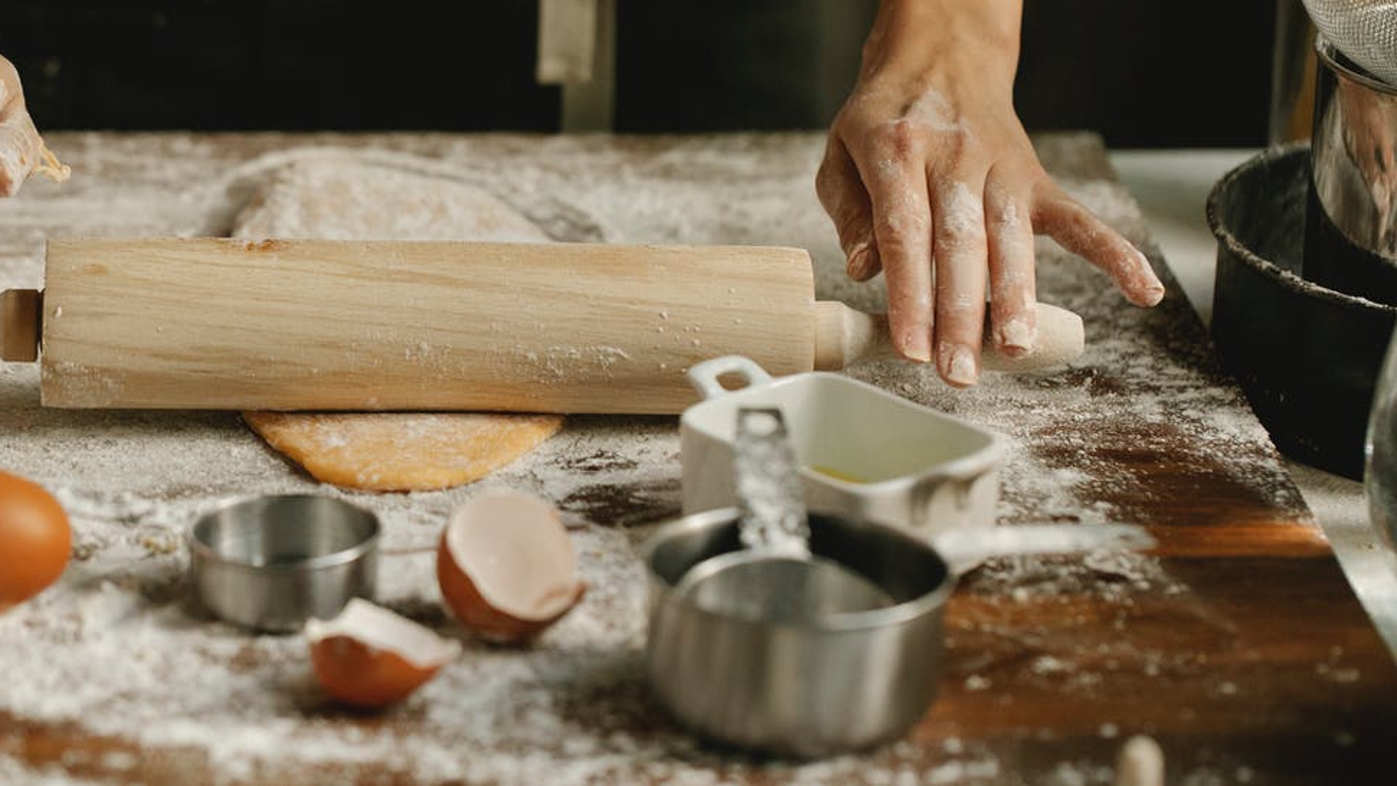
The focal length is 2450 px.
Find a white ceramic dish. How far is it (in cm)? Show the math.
Pixel: (847, 449)
Edge pixels: (686, 415), (1000, 484)
Size in the image = √((1000 − 686)² + (484 − 415)²) = 321 px
Physical size ≈ 9.5 cm
Depth = focal length × physical size ÷ size in the image = 2450 × 9.5 ÷ 321 = 72.5 cm
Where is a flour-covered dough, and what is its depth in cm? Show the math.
Pixel: (389, 219)
Edge pixels: (359, 160), (421, 490)
Size in the image = √((421 − 359)² + (490 − 160)²) = 336 px
Physical size ≈ 13.2 cm
Depth = focal length × physical size ÷ size in the image = 2450 × 13.2 ÷ 336 = 96.2 cm
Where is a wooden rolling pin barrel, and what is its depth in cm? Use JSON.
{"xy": [388, 321], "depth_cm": 80.0}
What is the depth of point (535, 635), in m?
0.673
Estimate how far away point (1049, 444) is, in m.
0.808
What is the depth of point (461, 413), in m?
0.815
